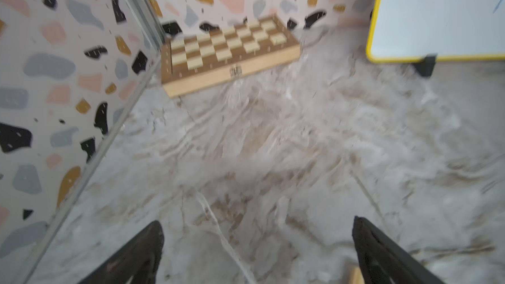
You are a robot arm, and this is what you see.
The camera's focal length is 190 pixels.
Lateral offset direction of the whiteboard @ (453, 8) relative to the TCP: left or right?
right
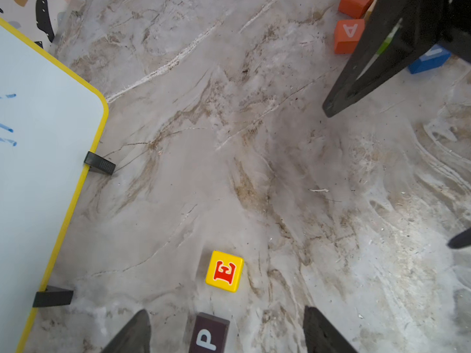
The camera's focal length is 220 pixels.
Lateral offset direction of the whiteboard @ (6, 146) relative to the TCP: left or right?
left
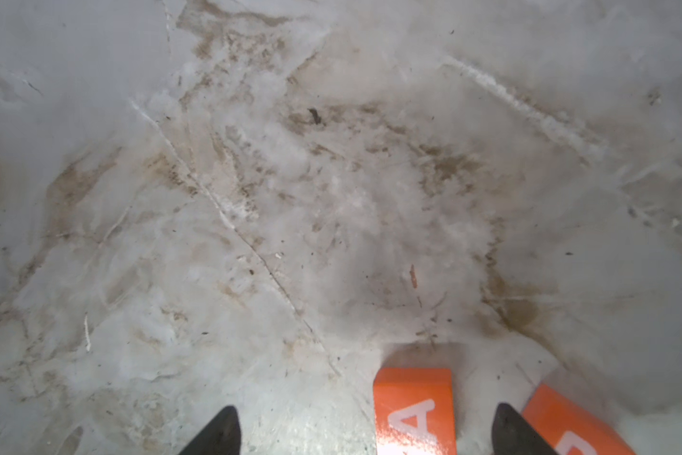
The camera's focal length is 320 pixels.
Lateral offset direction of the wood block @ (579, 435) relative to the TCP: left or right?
right
